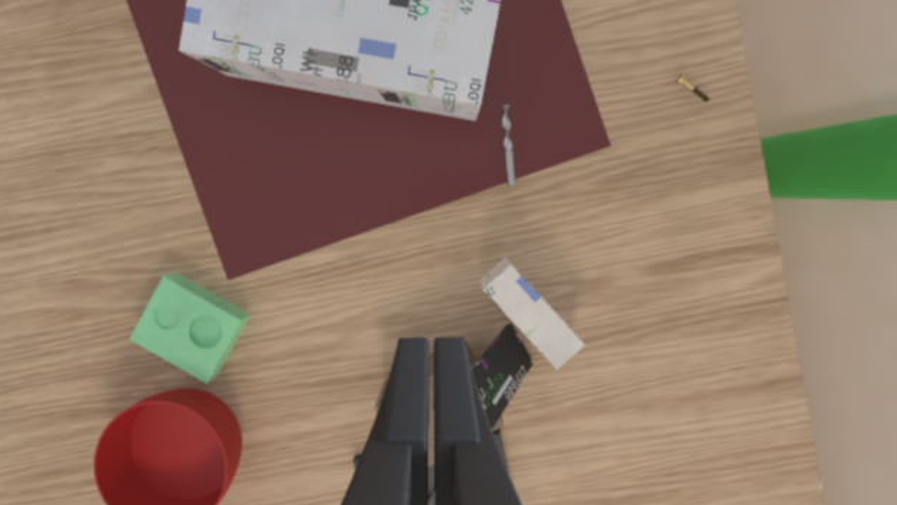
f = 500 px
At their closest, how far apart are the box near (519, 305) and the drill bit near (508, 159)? 6 centimeters
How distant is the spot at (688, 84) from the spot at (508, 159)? 17 centimeters
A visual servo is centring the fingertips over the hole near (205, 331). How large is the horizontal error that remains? 23 centimeters
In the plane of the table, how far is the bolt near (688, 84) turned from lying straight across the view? 39 deg
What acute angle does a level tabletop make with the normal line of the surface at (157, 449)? 90 deg
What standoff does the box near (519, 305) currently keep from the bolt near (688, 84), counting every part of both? 21 centimeters
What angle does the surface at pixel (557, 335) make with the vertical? 90 deg
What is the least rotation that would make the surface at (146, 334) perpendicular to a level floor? 90 deg
